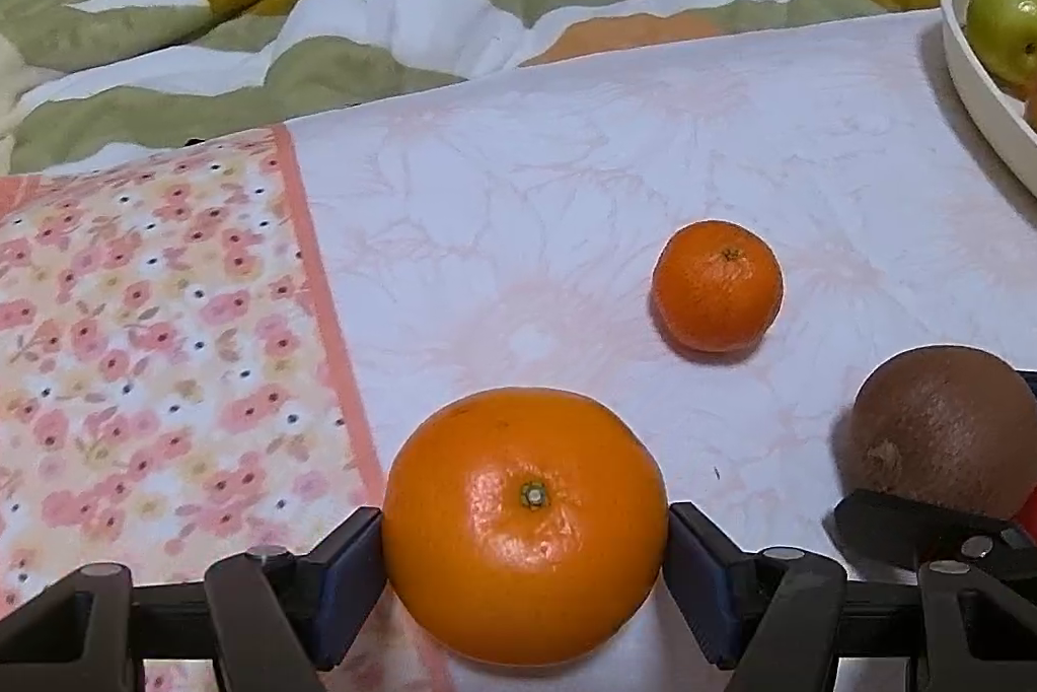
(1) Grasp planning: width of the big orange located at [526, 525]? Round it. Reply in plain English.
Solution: The big orange located at [526, 525]: about 5 centimetres.
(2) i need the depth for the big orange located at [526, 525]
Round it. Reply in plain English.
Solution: About 13 centimetres.
